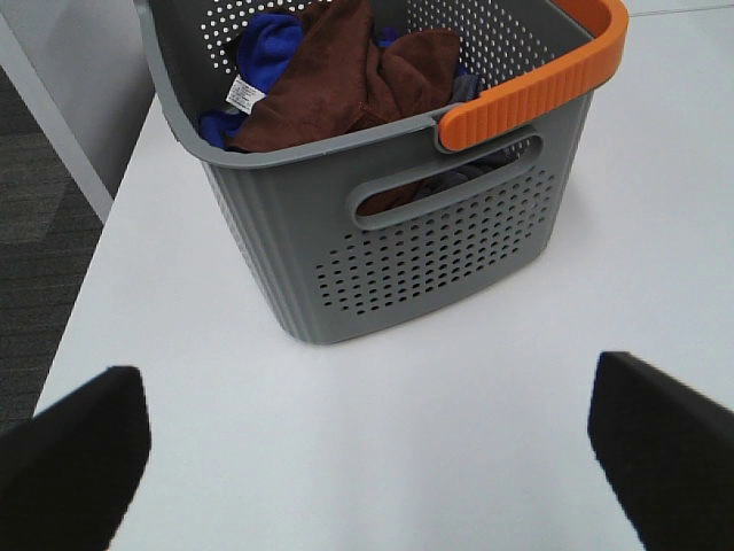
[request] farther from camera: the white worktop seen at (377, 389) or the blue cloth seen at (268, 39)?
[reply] The blue cloth
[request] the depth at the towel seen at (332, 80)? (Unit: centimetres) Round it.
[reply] 50 centimetres
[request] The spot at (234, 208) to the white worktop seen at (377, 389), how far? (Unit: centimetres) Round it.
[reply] 17 centimetres
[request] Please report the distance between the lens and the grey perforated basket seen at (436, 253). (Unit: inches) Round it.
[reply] 15 inches
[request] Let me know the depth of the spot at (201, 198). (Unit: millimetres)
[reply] 545 millimetres
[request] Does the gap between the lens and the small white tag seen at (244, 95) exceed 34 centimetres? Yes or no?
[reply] Yes
